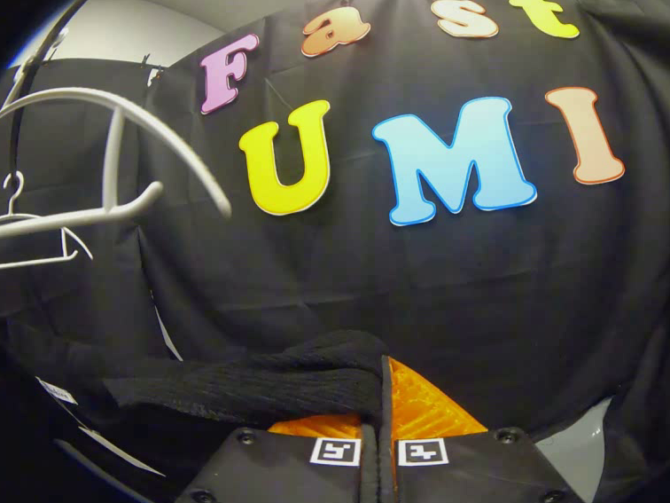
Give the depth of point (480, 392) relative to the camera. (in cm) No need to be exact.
About 60 centimetres from the camera.

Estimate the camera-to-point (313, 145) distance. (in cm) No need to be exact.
Close to 67 centimetres.

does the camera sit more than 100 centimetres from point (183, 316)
no

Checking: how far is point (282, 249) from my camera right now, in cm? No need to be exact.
Looks like 71 centimetres.

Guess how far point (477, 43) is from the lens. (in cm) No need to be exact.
48 centimetres, roughly.

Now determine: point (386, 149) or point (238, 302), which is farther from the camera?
Point (238, 302) is farther.

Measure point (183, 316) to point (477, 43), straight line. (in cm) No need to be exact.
About 126 centimetres, straight-line.

